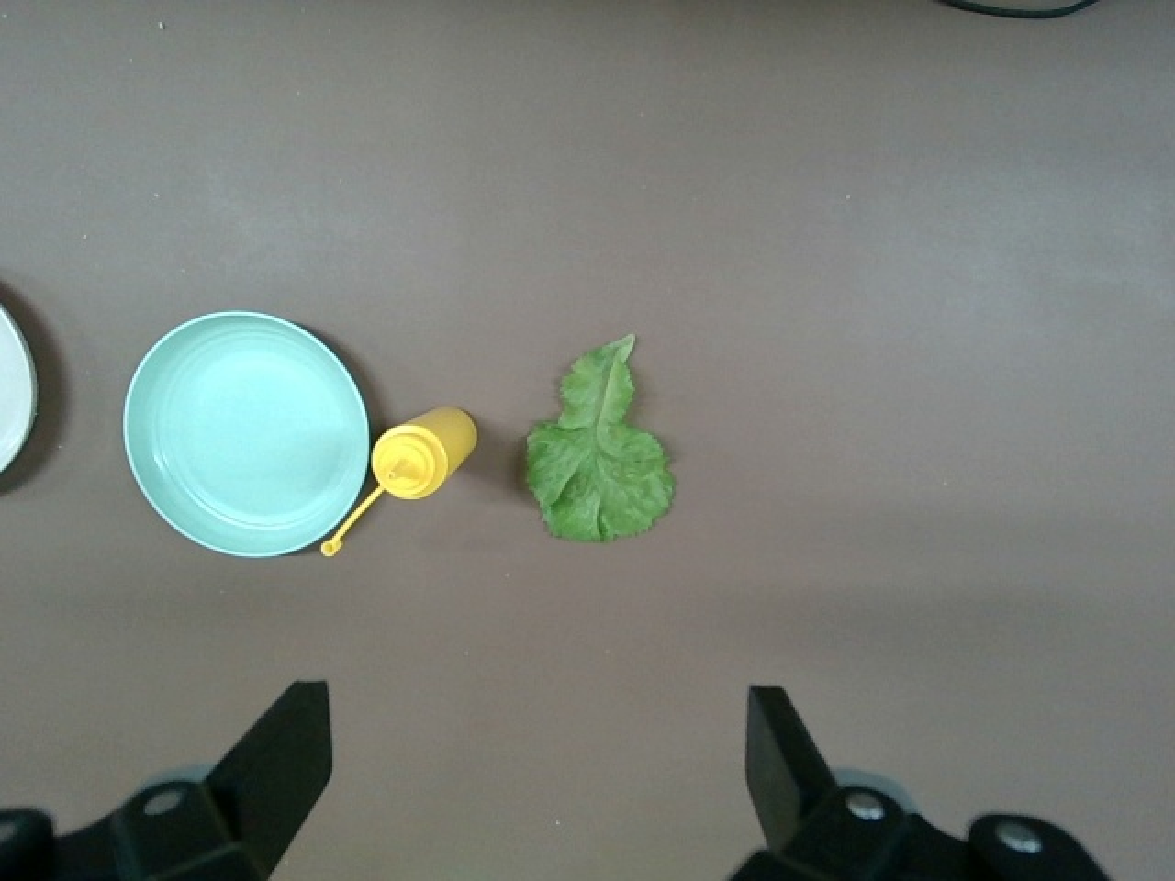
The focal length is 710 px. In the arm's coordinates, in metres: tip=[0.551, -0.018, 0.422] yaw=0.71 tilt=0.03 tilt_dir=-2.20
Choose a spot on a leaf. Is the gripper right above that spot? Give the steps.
Leaf: at (597, 472)
Where the gripper would land: (588, 455)
Gap right in the image ≈ 0.007 m
Gap up in the image ≈ -0.014 m
Image right, in the arm's axes = (cos(yaw), sin(yaw)) = (cos(0.71), sin(0.71)) = (0.758, 0.652)
Image up, in the arm's axes = (-sin(yaw), cos(yaw)) = (-0.652, 0.758)
Move = gap right × image right + gap up × image up = 0.007 × (0.758, 0.652) + (-0.014) × (-0.652, 0.758) = (0.014, -0.006) m
New position = tip + move = (0.551, -0.018) + (0.014, -0.006) = (0.565, -0.024) m
Length of the move = √(0.014² + (-0.006)²) = 0.015 m
Lined up (within 0.02 m)? 0.015 < 0.02, so yes
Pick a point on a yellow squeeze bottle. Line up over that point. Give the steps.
Yellow squeeze bottle: at (423, 450)
Where the gripper would land: (588, 455)
Gap right in the image ≈ -0.097 m
Gap up in the image ≈ 0.023 m
Image right, in the arm's axes = (cos(yaw), sin(yaw)) = (cos(0.71), sin(0.71)) = (0.758, 0.652)
Image up, in the arm's axes = (-sin(yaw), cos(yaw)) = (-0.652, 0.758)
Move = gap right × image right + gap up × image up = -0.097 × (0.758, 0.652) + 0.023 × (-0.652, 0.758) = (-0.089, -0.046) m
New position = tip + move = (0.551, -0.018) + (-0.089, -0.046) = (0.462, -0.064) m
Length of the move = √((-0.089)² + (-0.046)²) = 0.100 m
Lined up to begin with (within 0.02 m)? 0.100 ≥ 0.02, so no
